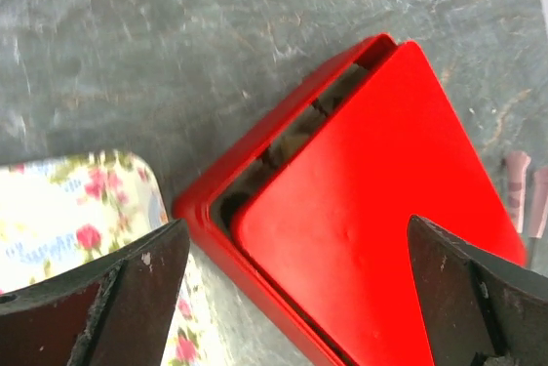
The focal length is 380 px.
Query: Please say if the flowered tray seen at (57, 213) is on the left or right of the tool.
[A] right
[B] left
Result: B
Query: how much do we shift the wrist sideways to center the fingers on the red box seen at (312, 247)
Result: Right: 0.3 inches
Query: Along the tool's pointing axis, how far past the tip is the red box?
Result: 1.3 inches
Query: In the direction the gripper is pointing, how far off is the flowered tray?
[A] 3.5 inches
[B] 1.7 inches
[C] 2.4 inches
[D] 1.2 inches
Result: B
